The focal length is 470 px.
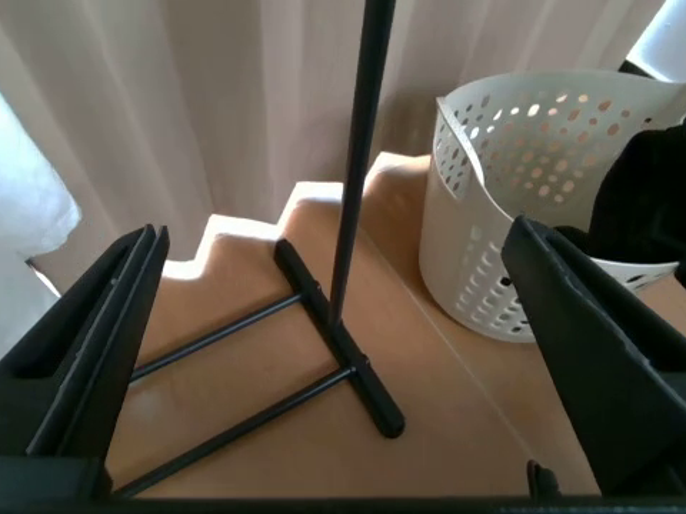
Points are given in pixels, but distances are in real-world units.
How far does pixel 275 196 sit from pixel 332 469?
0.482m

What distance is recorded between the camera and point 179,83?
0.629 meters

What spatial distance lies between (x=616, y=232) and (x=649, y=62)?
2.608 ft

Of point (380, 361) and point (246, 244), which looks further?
point (246, 244)

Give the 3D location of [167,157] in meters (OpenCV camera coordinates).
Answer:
(-0.256, -0.146, 0.666)

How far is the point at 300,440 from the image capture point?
0.749 m

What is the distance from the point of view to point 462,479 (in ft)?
2.416

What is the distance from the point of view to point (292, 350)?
2.733ft

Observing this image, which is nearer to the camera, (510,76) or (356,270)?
(510,76)

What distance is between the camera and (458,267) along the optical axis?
0.753 m

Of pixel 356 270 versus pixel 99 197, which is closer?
pixel 99 197

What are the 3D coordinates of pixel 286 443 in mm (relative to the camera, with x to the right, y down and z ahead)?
(-91, 298, 744)

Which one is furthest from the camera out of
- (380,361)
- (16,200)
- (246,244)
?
(246,244)

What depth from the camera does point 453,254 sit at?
74.0 cm

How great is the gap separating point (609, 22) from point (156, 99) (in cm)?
101.5

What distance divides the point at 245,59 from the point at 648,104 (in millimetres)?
647

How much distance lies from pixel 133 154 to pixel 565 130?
742 mm

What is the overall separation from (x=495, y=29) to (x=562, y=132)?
226 millimetres

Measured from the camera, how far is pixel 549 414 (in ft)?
2.642

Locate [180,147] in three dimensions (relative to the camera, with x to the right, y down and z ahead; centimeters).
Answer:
(-24.6, -16.6, 69.2)

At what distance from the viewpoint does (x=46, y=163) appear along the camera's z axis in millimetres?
476

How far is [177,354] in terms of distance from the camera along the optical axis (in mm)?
800

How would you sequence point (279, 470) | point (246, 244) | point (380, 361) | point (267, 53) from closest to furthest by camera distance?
point (267, 53) → point (279, 470) → point (380, 361) → point (246, 244)
